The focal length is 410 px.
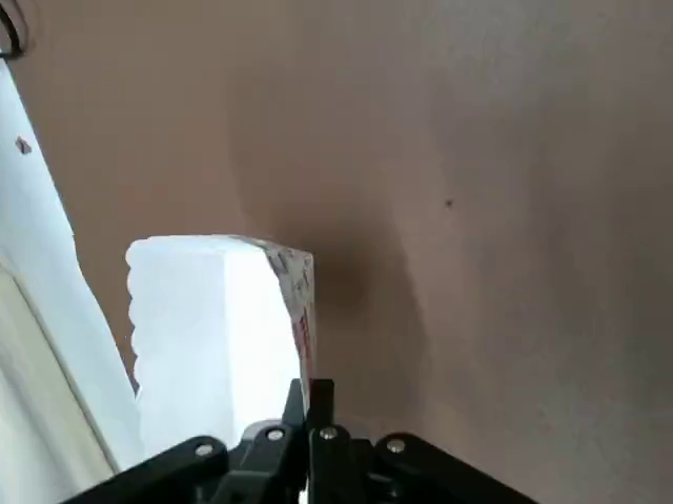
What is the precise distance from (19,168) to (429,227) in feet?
1.134

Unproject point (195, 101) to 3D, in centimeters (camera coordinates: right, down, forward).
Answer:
(-8.2, -8.8, 23.4)

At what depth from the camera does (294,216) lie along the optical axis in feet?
0.740

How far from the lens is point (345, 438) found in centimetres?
10.6

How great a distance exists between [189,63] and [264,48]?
5.2 centimetres

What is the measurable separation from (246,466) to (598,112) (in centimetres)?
16.6

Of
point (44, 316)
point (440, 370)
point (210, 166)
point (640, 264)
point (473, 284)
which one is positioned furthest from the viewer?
point (44, 316)

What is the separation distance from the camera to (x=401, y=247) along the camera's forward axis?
20.2 centimetres

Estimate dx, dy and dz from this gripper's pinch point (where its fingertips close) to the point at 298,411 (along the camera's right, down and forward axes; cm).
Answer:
(-0.4, -0.6, -3.1)

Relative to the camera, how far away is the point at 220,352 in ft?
0.618

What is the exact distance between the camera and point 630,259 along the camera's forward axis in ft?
0.523

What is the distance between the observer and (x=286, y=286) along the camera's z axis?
13.6 centimetres

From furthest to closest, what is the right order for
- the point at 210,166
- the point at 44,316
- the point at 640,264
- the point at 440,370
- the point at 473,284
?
the point at 44,316, the point at 210,166, the point at 440,370, the point at 473,284, the point at 640,264

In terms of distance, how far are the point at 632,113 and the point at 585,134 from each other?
0.61 inches

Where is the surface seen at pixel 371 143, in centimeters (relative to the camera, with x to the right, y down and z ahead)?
(1.6, -5.3, 19.4)

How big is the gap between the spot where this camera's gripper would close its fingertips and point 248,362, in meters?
0.045

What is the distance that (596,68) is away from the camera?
0.147m

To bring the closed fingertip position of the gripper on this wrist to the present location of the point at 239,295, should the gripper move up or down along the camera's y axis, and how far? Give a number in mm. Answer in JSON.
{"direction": "up", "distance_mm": 36}

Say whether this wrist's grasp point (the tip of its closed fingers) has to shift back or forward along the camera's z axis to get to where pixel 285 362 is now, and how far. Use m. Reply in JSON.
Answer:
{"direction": "forward", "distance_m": 0.026}

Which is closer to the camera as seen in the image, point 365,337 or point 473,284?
point 473,284

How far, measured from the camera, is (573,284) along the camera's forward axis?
0.171m

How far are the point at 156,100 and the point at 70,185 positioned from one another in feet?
0.401

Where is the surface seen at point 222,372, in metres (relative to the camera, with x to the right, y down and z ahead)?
(-0.054, 0.055, 0.189)

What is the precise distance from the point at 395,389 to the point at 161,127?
0.211m

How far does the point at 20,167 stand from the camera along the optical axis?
33.5cm

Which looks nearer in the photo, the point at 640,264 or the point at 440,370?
the point at 640,264
